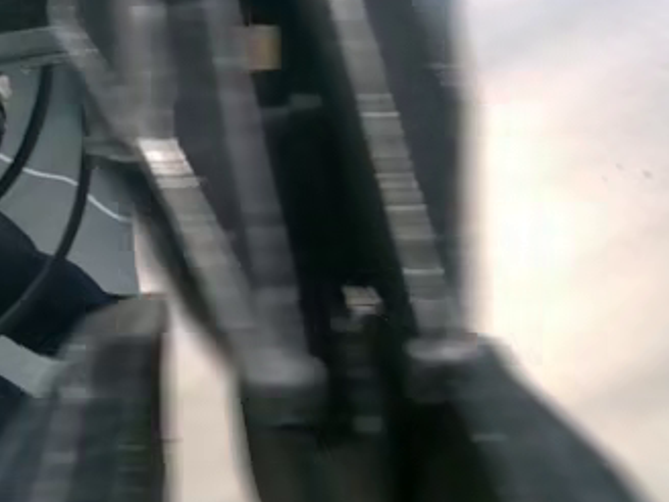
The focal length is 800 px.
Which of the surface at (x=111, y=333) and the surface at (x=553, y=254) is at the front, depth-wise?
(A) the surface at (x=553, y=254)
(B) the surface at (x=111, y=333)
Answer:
B
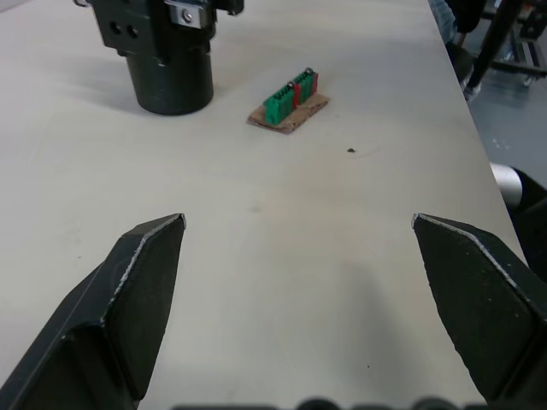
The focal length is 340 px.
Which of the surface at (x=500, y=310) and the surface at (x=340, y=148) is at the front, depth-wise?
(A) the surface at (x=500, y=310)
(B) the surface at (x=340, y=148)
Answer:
A
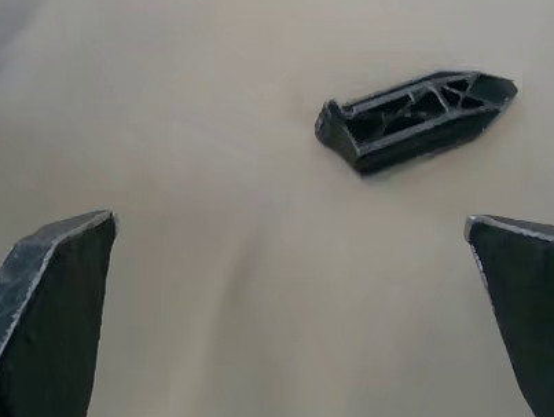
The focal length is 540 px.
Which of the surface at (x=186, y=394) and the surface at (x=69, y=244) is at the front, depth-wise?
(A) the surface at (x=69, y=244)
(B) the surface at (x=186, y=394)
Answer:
A
